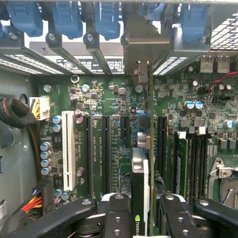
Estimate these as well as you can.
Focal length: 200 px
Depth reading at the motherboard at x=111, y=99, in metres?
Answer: 0.217
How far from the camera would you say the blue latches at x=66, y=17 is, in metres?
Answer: 0.092
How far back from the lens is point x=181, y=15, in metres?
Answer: 0.094
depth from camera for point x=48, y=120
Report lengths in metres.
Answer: 0.219
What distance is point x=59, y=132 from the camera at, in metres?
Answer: 0.218
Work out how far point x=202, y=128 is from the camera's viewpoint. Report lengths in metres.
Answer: 0.197
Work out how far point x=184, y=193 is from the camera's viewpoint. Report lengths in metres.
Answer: 0.204
